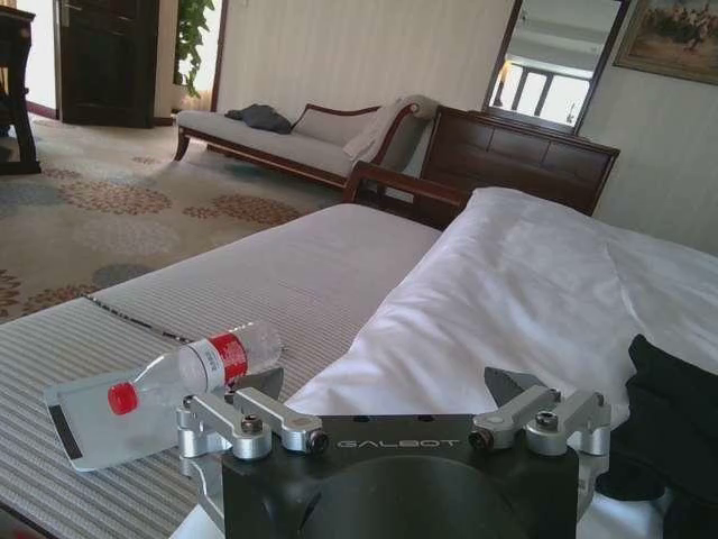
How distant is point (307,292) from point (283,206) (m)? 2.204 metres
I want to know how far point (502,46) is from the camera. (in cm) 306.8 centimetres
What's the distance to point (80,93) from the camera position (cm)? 368.7 centimetres
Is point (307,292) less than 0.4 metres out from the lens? no
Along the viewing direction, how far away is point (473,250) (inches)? 31.9 inches
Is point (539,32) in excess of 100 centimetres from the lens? yes
